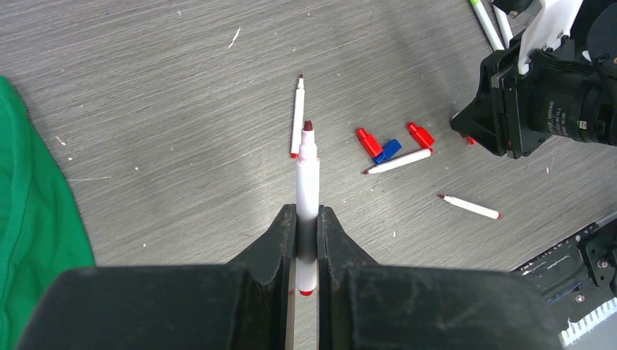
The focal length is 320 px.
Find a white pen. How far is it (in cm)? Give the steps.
Location: (298, 107)
Endpoints: (294, 157), (302, 75)
Size in the image = √((302 − 294)² + (157 − 75)²) = 82 px
Actual size ≈ 8.6 cm
Depth = focal length × actual size / size in the image = 320 × 8.6 / 82 = 33.6 cm
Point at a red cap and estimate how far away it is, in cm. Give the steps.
Location: (373, 149)
Endpoints: (359, 129), (377, 154)
Size in the image = √((377 − 359)² + (154 − 129)²) = 31 px
Actual size ≈ 3.3 cm
Depth = focal length × actual size / size in the image = 320 × 3.3 / 31 = 34.1 cm
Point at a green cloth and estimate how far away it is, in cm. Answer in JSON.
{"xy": [46, 248], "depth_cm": 26.2}
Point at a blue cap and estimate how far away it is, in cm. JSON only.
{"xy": [393, 146], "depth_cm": 34.2}
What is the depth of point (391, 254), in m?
0.356
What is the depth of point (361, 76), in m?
0.346
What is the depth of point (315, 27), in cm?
33.3
